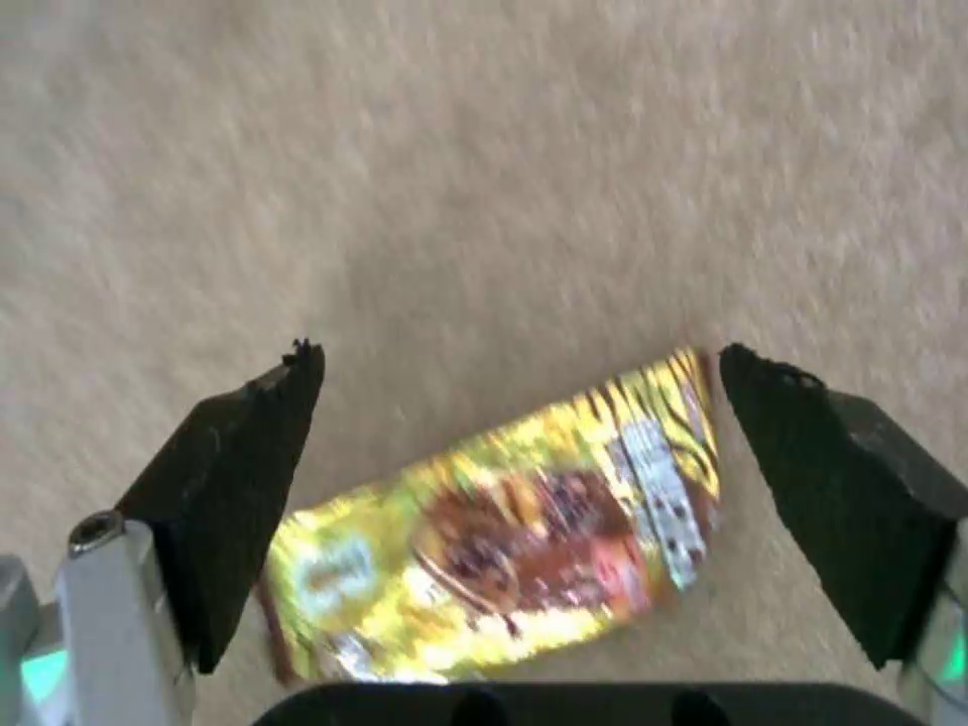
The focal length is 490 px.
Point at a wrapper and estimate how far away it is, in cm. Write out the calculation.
Position in the image: (519, 542)
Edges: (274, 647), (716, 459)
Apparent span = sqrt((716 - 274)^2 + (647 - 459)^2) = 480 px
Actual span: about 19.0 cm
Distance = focal length * actual span / apparent span = 490 * 19.0 / 480 = 19.4 cm
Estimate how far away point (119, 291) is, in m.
0.250
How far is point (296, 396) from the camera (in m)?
0.108
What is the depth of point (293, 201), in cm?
25.0
